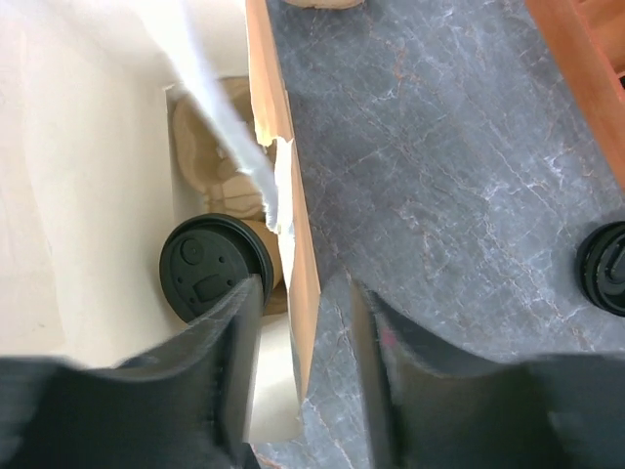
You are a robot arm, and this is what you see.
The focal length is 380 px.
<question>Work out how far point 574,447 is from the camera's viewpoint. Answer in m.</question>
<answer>Around 0.030m.</answer>
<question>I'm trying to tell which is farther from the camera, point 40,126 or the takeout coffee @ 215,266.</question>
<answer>The takeout coffee @ 215,266 is the more distant one.</answer>
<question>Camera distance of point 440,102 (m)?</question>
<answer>Close to 0.387m.</answer>
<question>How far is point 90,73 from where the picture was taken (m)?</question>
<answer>The camera is 0.228m from point 90,73.</answer>
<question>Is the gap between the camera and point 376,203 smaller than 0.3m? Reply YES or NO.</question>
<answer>NO</answer>
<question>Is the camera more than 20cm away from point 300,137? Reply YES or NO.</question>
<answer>YES</answer>
